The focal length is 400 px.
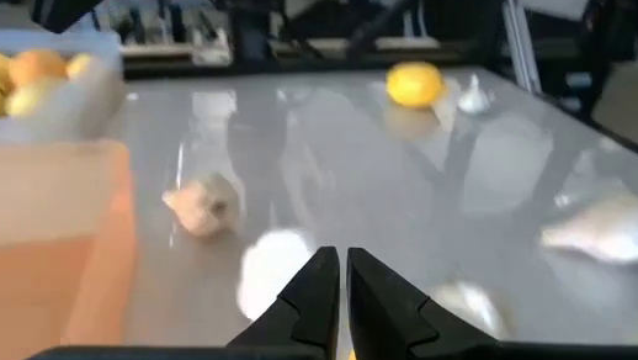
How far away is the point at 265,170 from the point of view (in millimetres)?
348

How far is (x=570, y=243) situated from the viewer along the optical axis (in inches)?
10.47

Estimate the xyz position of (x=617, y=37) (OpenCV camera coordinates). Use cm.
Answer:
(48.5, -23.1, 66.5)

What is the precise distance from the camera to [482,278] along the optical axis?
0.25 m

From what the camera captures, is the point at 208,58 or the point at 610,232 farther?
the point at 208,58

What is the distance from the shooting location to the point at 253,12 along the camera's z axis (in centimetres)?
52.2

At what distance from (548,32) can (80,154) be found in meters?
0.71

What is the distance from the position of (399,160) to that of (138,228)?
0.23 meters

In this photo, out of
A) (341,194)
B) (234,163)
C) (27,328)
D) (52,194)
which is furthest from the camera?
(234,163)

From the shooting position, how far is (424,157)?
379mm

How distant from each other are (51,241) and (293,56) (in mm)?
408

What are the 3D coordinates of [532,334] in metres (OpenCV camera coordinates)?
(0.117, 0.084, 0.215)

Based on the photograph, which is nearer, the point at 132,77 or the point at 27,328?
the point at 27,328

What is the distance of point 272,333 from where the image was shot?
6.0 cm

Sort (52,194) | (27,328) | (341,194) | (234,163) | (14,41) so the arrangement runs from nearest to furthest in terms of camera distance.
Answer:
(27,328) → (52,194) → (341,194) → (234,163) → (14,41)

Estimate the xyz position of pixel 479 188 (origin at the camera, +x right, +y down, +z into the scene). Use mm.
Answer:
(135, 7, 339)

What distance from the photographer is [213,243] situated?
0.872ft

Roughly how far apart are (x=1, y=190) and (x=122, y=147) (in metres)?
0.08

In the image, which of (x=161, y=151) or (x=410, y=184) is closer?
(x=410, y=184)

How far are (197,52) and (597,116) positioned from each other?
687mm

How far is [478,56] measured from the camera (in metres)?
0.62

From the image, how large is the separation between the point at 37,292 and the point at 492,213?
12.20 inches

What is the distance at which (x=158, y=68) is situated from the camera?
0.53 metres
